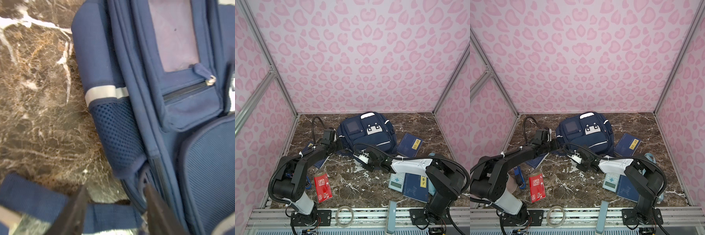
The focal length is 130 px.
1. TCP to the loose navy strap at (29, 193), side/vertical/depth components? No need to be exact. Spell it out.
Left: three inches; down: one inch; forward: one inch
